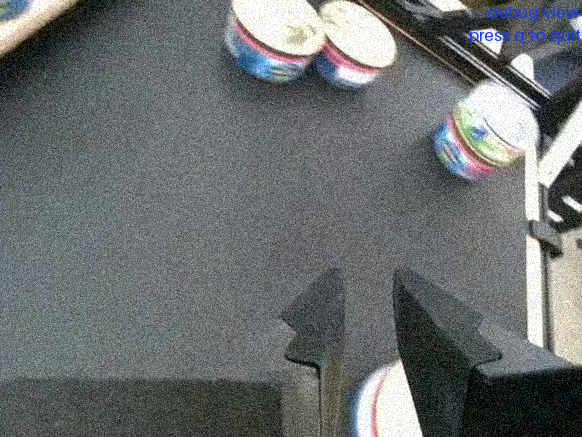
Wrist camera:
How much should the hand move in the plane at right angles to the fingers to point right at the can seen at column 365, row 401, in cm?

right 1.4 cm; down 14.7 cm

